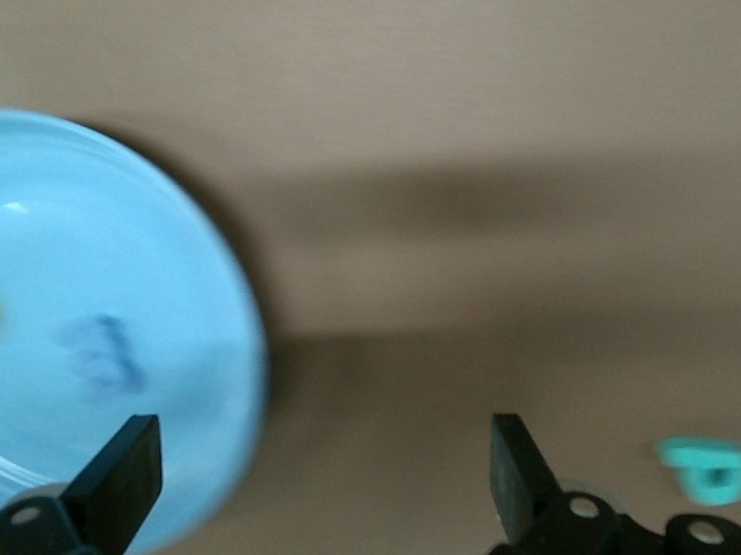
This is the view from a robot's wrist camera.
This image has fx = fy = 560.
Q: Which way should you move, and how far in each direction, so you point directly at the blue plate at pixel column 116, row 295?
[A] 96 millimetres right, 20 millimetres up [B] 96 millimetres right, 20 millimetres down [C] 96 millimetres left, 20 millimetres up [D] 96 millimetres left, 20 millimetres down
A: [C]
Q: Project the fingertip-to-blue plate vector onto the approach axis: how long is it?
[A] 79 millimetres [B] 21 millimetres [C] 40 millimetres
A: [A]
